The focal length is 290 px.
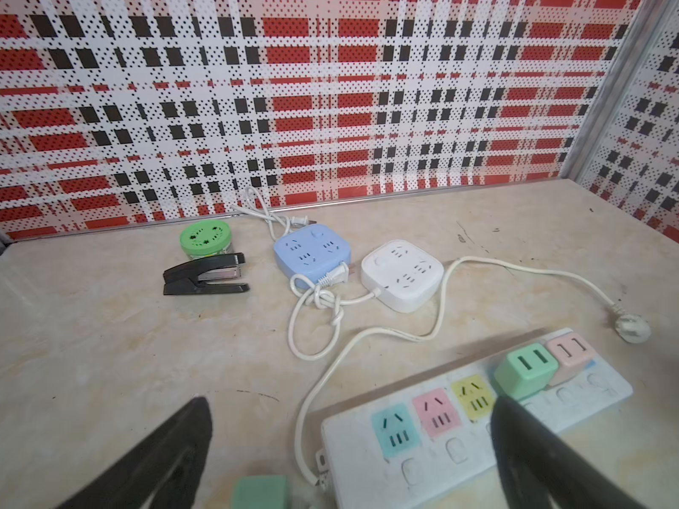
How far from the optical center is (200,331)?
36.2 cm

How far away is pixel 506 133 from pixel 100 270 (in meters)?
0.807

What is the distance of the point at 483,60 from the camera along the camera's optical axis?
1.732 feet

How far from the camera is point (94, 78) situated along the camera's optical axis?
1.390 feet

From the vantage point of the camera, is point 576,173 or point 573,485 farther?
point 576,173

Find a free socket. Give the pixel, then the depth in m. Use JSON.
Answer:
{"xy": [395, 429], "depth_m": 0.250}

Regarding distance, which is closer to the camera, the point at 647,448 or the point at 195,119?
the point at 647,448

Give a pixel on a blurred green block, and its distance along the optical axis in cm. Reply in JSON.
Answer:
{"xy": [260, 491], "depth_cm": 22.5}

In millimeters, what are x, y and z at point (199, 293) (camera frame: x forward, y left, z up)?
(395, 188, -49)

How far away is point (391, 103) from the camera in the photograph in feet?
1.789

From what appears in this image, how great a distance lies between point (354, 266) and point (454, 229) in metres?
0.210

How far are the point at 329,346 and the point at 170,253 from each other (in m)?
0.308

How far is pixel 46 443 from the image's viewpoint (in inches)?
10.87

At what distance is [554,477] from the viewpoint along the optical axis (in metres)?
0.065

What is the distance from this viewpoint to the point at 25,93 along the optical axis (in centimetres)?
41.6

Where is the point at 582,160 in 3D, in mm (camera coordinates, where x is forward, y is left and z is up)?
(670, -593, 213)

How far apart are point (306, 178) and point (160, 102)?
26.8 cm

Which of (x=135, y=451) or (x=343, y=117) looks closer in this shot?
(x=135, y=451)

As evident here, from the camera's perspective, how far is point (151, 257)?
0.464m
